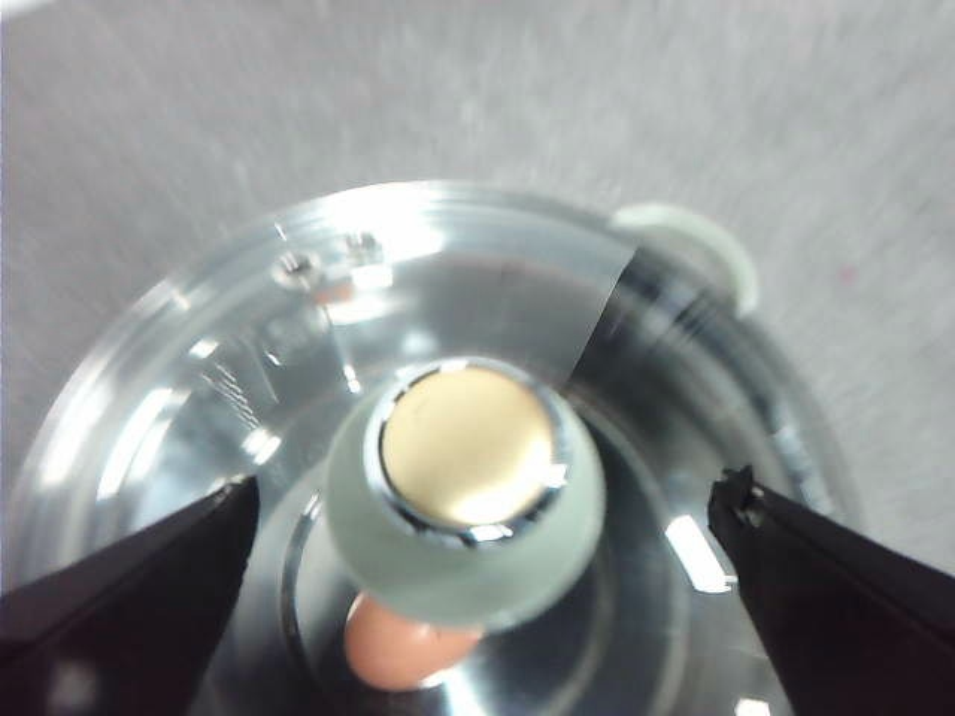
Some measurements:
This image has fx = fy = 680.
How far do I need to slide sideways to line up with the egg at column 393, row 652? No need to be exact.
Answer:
Left by 3 cm
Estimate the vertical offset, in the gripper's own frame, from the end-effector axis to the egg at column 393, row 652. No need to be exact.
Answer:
Down by 11 cm
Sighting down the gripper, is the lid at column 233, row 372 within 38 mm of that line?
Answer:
No
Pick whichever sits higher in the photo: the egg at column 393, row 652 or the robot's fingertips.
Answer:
The robot's fingertips
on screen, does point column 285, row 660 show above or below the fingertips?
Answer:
Below
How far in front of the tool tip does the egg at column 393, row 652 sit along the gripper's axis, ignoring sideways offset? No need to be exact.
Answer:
7 cm
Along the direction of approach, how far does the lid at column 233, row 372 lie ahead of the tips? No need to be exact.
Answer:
9 cm
